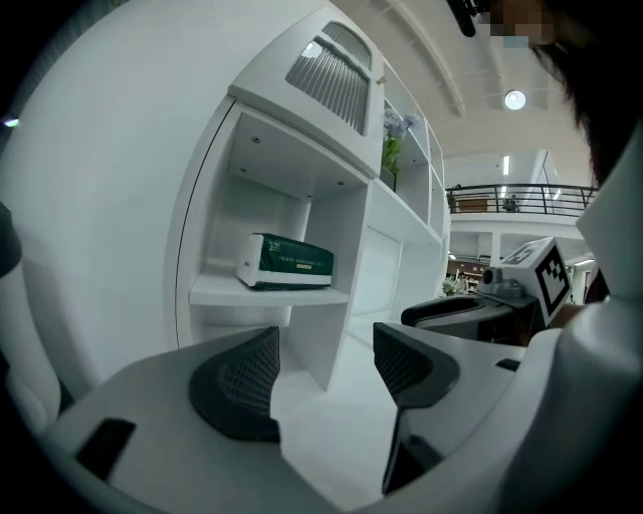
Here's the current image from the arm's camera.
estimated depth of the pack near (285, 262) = 0.23 m.
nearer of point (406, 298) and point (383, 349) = Point (383, 349).
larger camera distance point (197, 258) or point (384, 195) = Point (384, 195).
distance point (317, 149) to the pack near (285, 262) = 0.19 m.
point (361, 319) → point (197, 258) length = 0.72 m.
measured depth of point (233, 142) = 0.19 m.
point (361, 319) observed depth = 0.71 m.
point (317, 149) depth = 0.22 m.
